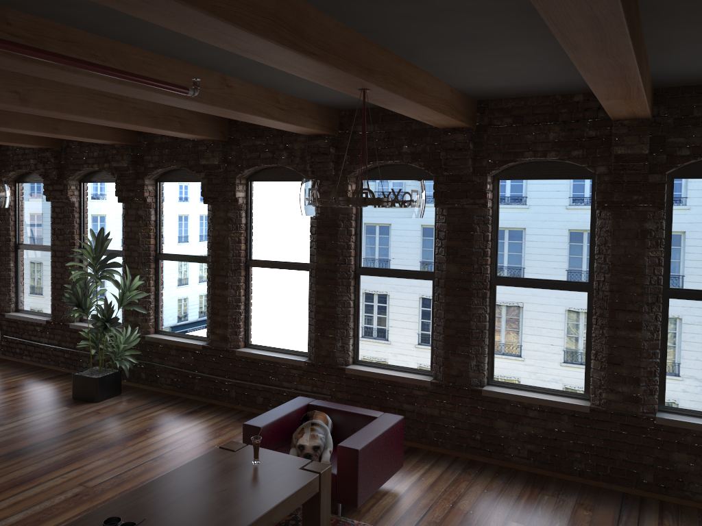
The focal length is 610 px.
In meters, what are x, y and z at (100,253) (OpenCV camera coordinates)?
(-2.97, 0.22, 7.19)

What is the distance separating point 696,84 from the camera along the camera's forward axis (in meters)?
4.77

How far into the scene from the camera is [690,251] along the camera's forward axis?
5058 mm

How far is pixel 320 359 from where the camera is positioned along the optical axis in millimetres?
6567

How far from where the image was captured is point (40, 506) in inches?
186

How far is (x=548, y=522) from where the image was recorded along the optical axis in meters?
4.62

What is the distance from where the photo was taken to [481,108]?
5.61 metres

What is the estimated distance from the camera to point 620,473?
5182 mm

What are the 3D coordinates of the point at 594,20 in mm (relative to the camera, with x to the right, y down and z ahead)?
(957, -846, 2391)

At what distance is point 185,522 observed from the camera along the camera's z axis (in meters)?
3.47

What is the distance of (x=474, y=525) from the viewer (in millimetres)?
4564

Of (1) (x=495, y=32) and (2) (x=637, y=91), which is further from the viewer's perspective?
(2) (x=637, y=91)

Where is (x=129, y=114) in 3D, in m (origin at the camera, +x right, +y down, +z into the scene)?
(-2.10, -1.15, 5.75)

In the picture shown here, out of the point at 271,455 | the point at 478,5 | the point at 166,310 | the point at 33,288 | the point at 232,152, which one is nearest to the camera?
the point at 478,5

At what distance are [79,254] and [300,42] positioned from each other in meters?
5.06

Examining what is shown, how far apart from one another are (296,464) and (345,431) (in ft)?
3.41

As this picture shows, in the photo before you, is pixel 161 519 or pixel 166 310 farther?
pixel 166 310

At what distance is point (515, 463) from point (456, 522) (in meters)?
1.24

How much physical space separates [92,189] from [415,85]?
5849 millimetres

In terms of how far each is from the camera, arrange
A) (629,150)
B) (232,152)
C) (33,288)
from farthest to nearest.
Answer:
(33,288)
(232,152)
(629,150)

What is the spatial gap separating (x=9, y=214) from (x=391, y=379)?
659 cm

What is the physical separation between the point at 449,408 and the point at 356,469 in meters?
1.69

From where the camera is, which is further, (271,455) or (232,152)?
(232,152)
